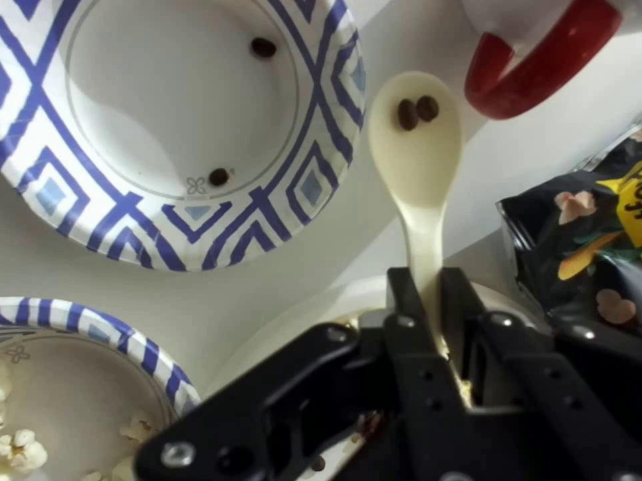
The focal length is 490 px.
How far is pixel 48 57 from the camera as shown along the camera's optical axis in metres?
0.20

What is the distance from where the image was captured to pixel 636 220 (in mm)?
234

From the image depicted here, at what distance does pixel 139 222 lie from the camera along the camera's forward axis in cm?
20.9

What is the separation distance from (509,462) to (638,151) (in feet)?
0.68

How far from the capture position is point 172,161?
0.23m

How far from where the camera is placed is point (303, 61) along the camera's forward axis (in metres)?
0.22

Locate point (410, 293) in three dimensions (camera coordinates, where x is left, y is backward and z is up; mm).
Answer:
(-27, -145, -16)

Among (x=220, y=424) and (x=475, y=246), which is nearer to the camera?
(x=220, y=424)

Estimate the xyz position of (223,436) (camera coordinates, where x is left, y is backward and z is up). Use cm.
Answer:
(1.7, -8.8, -3.5)

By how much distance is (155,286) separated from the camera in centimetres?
24.2

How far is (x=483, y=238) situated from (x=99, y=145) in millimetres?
190

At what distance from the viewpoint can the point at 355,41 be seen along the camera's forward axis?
0.648 ft

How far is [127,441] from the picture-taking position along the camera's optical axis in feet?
0.82

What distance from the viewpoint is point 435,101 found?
0.17 meters

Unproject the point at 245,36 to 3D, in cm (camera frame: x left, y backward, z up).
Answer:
(3.4, -22.2, 9.2)

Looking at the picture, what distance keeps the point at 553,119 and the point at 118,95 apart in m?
0.21

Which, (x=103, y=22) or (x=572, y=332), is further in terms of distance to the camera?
(x=103, y=22)

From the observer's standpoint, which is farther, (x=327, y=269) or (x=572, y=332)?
(x=327, y=269)

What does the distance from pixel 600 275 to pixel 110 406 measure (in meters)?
0.26

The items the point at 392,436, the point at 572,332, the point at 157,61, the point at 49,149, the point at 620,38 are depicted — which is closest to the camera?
the point at 392,436

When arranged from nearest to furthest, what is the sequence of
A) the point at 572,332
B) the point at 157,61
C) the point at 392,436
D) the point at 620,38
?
the point at 392,436 → the point at 572,332 → the point at 157,61 → the point at 620,38

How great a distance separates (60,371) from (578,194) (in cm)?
25.6
